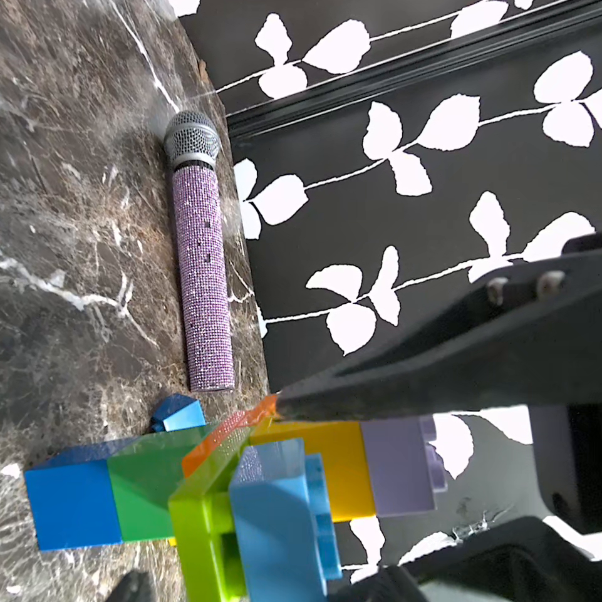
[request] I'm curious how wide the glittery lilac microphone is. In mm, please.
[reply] 39 millimetres.
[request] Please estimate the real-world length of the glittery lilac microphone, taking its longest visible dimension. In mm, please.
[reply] 230 millimetres.
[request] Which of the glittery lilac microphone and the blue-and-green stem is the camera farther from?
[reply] The glittery lilac microphone.
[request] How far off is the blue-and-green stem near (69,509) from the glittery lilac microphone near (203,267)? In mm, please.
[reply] 223 millimetres.
